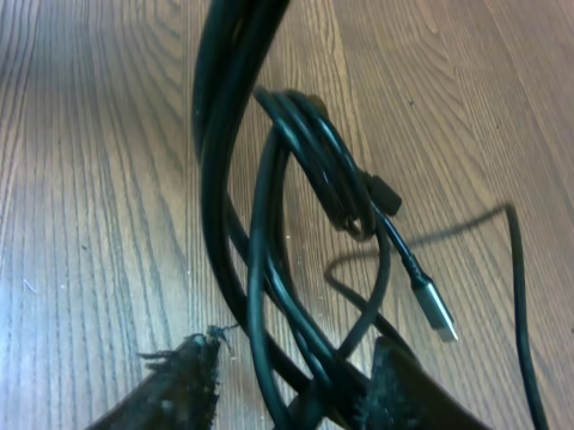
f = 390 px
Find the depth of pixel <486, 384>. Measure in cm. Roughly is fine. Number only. 29
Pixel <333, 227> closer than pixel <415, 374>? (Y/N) N.
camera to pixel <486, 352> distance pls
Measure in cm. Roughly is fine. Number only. 30
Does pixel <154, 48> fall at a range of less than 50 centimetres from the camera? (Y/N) Y.
